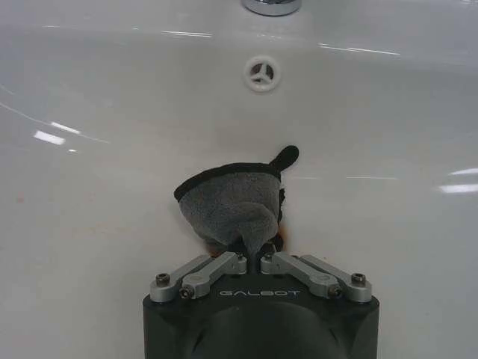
Q: Estimate depth: the drain. In meters, please. Format: JSON
A: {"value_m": 0.212}
Q: What distance is there between the drain near x=261, y=70 and the small cloth towel near x=251, y=215? In meters, please. Format: JSON
A: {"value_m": 0.107}
Q: depth of the small cloth towel
In meters, please. Format: JSON
A: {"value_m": 0.178}
Q: Any idea how wide the drain is? In meters, please. Format: JSON
A: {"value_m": 0.027}
